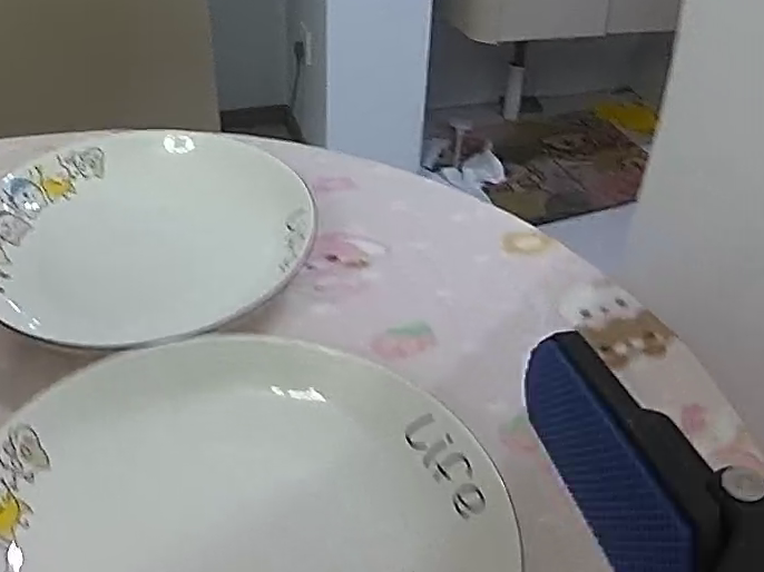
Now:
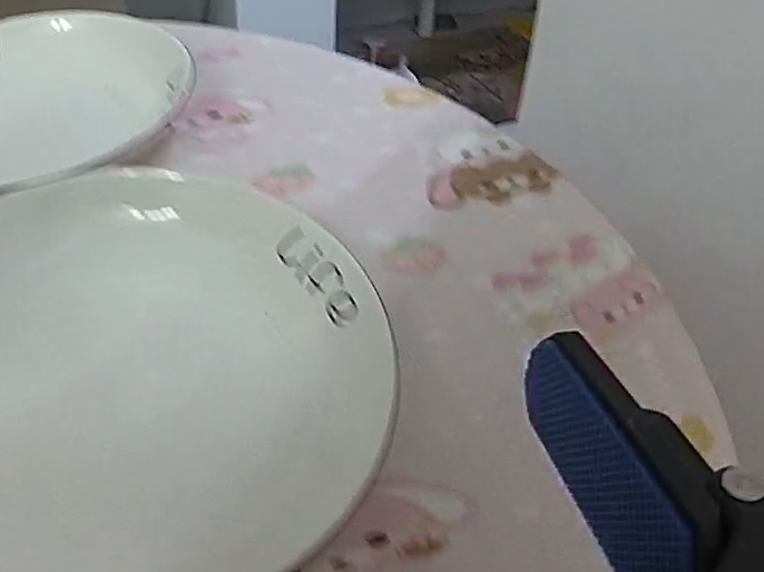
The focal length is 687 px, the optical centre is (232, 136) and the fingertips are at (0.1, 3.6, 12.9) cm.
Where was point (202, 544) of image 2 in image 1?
out of view
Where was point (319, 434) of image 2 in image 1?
out of view
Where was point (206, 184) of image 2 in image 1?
[331, 357]
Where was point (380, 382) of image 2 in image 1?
out of view
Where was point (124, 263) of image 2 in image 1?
[246, 439]
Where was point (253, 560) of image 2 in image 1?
out of view
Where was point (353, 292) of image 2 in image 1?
[481, 484]
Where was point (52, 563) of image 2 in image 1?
out of view
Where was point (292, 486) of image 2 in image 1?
out of view
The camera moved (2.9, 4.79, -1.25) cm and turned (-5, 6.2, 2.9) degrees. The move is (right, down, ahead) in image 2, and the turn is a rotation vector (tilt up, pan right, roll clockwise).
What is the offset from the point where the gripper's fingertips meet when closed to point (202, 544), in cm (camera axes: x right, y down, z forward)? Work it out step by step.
Same point in image 1: out of view, so can't triangulate
Depth ≈ 18.9 cm
Right of the camera ≈ -1.0 cm
Down from the camera ≈ 12.9 cm
Offset = (right, down, depth) - fingertips = (-1.0, 12.9, 18.9) - (0.1, 3.6, 12.9) = (-1.1, 9.3, 6.0) cm
Is that point where the fingertips would close? no
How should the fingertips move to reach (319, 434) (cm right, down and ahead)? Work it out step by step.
Same point in image 1: out of view, so can't triangulate
Depth ≈ 21.5 cm
Right of the camera ≈ 2.9 cm
Down from the camera ≈ 10.1 cm
Offset = (right, down, depth) - fingertips = (2.9, 10.1, 21.5) - (0.1, 3.6, 12.9) = (2.8, 6.5, 8.6) cm
Is that point where the fingertips would close? no
